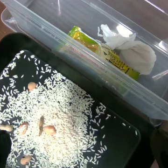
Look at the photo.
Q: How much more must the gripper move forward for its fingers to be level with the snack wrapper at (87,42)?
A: 18.0 cm more.
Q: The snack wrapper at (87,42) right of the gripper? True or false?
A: true
